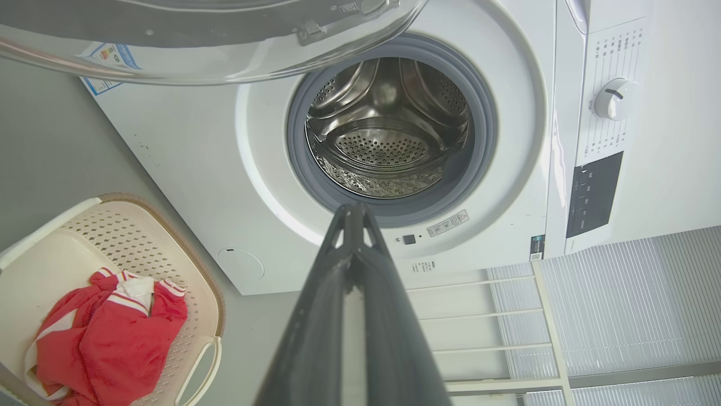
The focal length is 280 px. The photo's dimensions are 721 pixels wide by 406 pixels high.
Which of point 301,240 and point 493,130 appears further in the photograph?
point 301,240

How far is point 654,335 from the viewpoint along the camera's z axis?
54.01 inches

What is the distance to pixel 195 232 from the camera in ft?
2.010

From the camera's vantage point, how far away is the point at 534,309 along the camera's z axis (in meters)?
1.655

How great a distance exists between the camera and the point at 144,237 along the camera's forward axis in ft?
1.428

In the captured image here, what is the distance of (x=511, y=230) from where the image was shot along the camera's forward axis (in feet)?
1.706

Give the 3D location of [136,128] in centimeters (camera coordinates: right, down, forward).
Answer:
(-39.3, -11.8, 48.5)

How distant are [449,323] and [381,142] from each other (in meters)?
1.536

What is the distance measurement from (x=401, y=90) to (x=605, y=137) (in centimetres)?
49.3

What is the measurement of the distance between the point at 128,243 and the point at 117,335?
142 mm

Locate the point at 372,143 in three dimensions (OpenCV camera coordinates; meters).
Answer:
(0.048, -0.163, 0.887)

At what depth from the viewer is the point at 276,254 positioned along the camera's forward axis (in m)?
0.619

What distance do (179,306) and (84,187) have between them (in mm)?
255

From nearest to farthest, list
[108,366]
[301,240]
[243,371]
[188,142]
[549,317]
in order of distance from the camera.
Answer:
[108,366] → [188,142] → [301,240] → [243,371] → [549,317]

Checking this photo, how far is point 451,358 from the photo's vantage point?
178.9cm

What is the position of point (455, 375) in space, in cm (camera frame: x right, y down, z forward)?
(62.7, 115.8, 174.4)

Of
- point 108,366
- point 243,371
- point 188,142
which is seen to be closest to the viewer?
point 108,366

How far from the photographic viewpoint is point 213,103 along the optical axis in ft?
1.450

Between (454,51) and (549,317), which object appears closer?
(454,51)

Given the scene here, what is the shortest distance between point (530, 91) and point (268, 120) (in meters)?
0.407

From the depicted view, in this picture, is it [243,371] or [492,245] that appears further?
[243,371]

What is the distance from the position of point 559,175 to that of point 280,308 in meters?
0.865

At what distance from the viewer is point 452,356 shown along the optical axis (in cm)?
178.9
